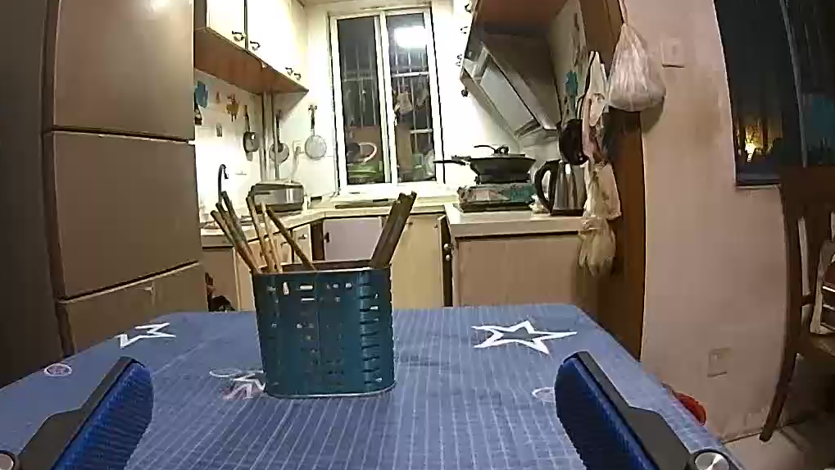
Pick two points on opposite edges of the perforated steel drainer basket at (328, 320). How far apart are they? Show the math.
Actual size ≈ 14.4 cm
Edge pixels: (259, 332), (392, 326)
Apparent size = √((392 - 259)² + (332 - 326)²) = 133 px
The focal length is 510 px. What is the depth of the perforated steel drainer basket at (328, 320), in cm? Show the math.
Depth = focal length × actual size / apparent size = 510 × 14.4 / 133 = 55.2 cm
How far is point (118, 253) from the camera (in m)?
1.07
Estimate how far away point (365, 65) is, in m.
3.73
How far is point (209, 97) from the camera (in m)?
2.90
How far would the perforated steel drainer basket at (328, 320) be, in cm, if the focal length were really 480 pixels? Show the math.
Depth = focal length × actual size / apparent size = 480 × 14.4 / 133 = 52.0 cm
